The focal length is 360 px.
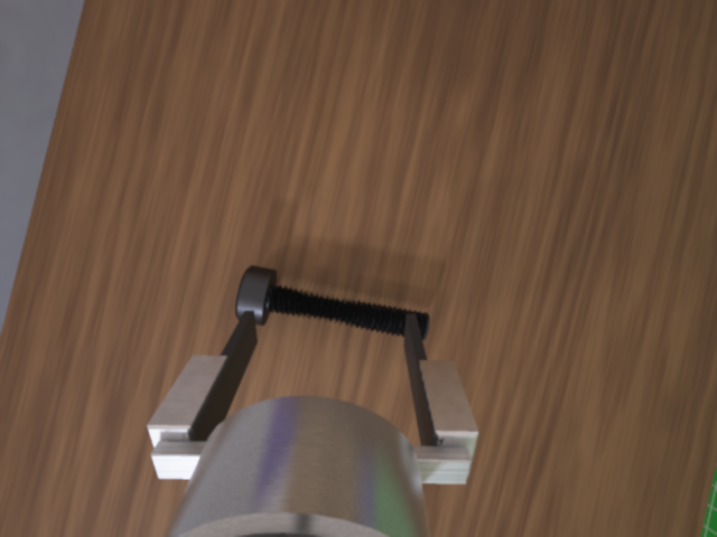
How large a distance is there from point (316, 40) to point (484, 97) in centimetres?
13.0

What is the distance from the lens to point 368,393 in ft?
0.87

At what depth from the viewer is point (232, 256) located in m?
0.26

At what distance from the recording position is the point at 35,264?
0.25 m

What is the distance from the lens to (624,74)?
0.28m

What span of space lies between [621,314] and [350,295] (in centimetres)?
20.7

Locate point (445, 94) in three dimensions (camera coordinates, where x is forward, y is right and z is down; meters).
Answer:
(0.268, 0.064, -0.129)

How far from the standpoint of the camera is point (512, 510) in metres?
0.27

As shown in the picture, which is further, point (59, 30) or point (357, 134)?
point (59, 30)

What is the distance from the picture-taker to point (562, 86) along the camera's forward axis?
0.898 ft

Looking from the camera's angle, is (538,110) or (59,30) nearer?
(538,110)

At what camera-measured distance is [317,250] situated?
0.858ft

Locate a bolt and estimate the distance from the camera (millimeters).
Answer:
[288, 301], 232 millimeters

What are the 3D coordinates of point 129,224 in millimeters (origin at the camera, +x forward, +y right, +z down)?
(253, -160, -31)

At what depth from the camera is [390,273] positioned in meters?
0.27

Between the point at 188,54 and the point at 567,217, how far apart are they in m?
0.30

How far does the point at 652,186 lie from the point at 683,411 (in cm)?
17.5

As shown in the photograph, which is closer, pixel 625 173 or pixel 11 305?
pixel 11 305
